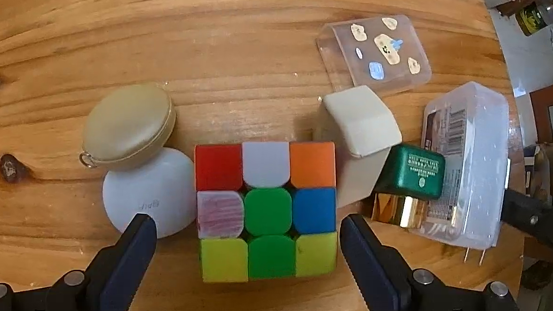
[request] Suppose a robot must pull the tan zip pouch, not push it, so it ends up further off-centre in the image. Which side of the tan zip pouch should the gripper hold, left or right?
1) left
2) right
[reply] 1) left
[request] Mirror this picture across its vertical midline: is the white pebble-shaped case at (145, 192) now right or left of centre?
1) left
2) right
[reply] 2) right
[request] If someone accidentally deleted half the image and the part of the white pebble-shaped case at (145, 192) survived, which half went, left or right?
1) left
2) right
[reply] 2) right
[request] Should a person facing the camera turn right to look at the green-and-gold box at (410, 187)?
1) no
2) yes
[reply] 1) no
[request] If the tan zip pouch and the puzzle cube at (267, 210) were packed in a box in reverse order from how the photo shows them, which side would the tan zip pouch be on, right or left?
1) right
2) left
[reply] 1) right
